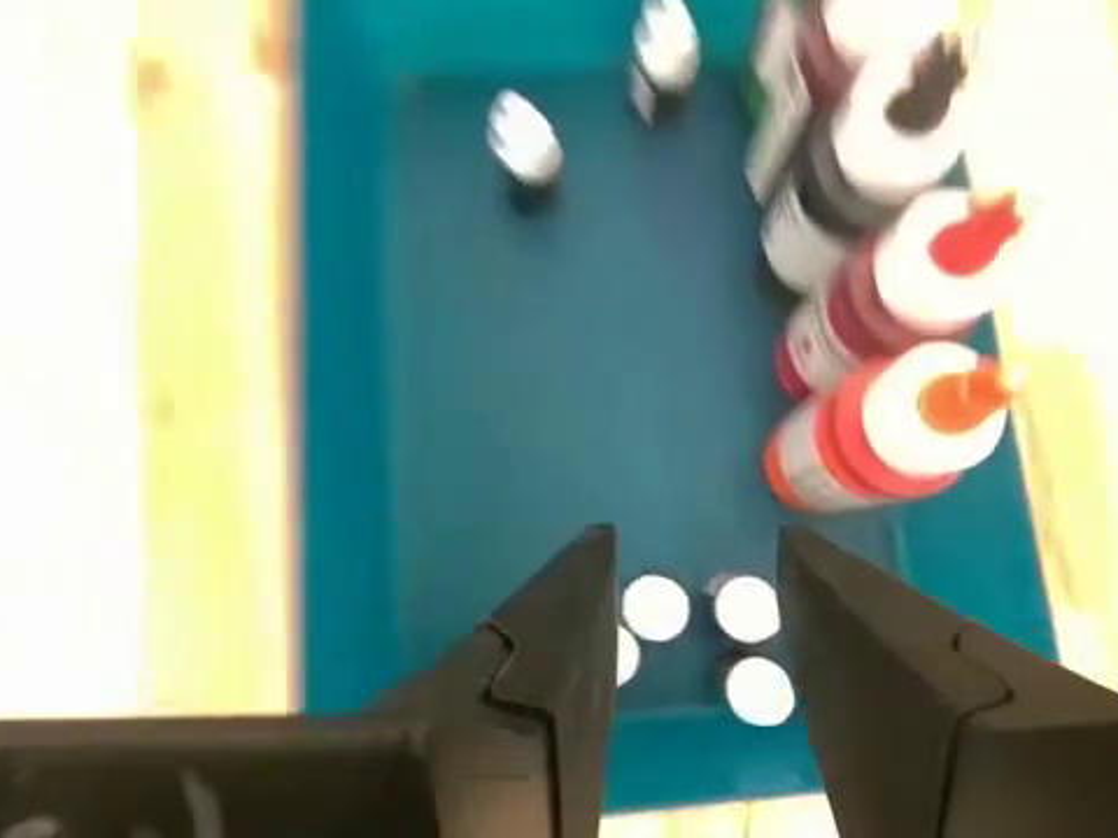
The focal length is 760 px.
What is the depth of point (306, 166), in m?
0.208
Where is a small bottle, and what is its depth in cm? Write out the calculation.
Position in the image: (664, 38)
Opposite edges: (634, 62), (699, 62)
Apparent span = 699 - 634 = 65 px
Physical span: about 2.2 cm
Depth = focal length * physical span / apparent span = 760 * 2.2 / 65 = 25.7 cm
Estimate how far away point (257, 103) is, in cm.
27.5
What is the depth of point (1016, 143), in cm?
28.6
